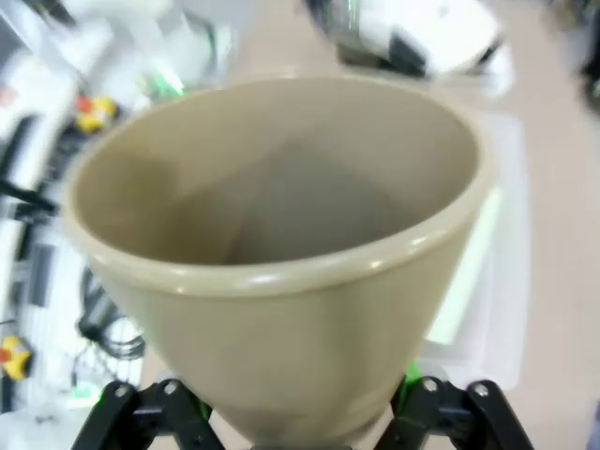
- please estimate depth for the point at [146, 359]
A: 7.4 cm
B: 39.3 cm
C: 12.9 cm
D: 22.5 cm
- B
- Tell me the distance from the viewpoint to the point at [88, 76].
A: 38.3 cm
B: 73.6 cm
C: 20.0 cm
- B
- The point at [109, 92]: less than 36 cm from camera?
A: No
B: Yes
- A
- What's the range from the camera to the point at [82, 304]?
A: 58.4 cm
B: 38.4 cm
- A
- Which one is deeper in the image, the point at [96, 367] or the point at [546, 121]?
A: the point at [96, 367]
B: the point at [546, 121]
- A
